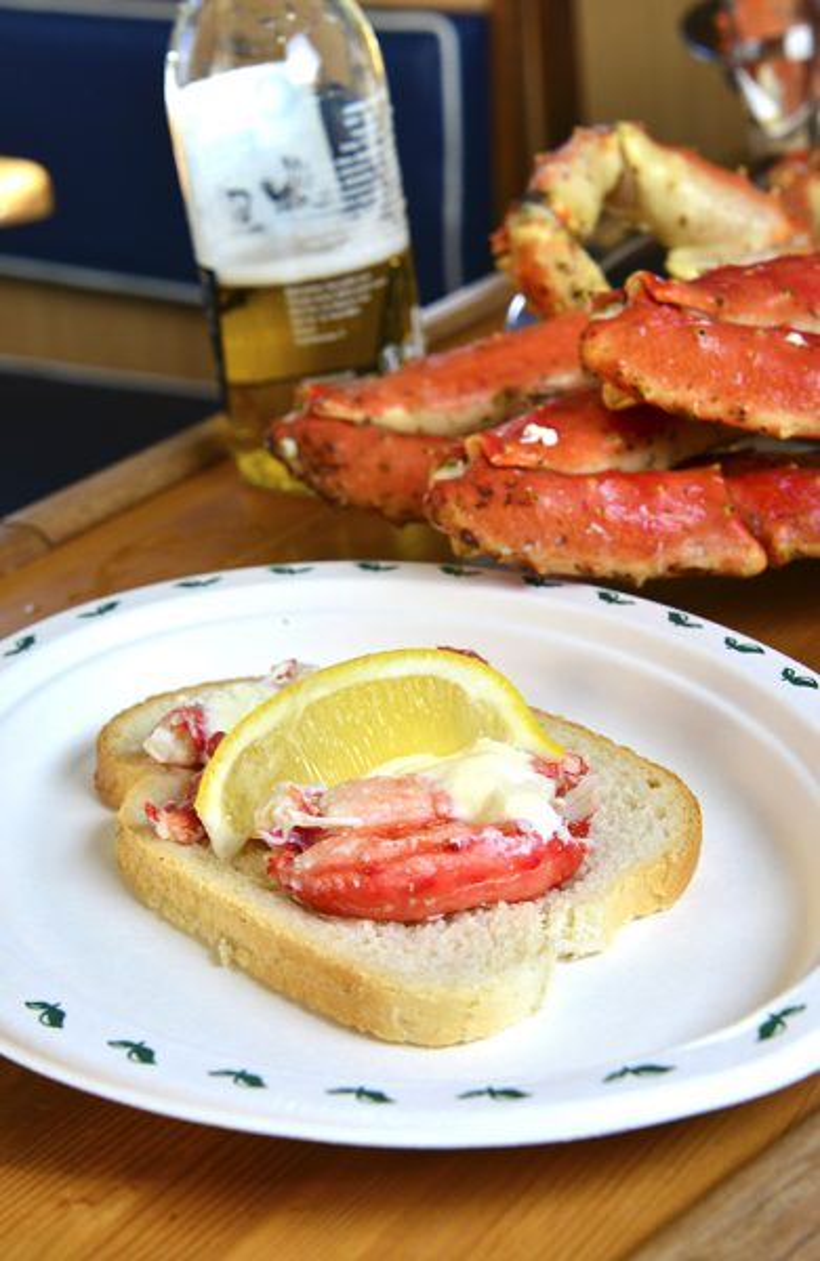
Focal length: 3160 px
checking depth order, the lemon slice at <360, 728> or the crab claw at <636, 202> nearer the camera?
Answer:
the lemon slice
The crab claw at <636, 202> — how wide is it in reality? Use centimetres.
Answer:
4.7 centimetres
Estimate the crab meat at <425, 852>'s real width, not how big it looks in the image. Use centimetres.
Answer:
2.8 centimetres
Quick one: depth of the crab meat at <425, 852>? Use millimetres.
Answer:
640 millimetres
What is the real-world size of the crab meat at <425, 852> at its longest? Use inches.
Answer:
2.5 inches
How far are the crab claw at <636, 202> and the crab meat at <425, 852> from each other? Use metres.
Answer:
0.334 metres
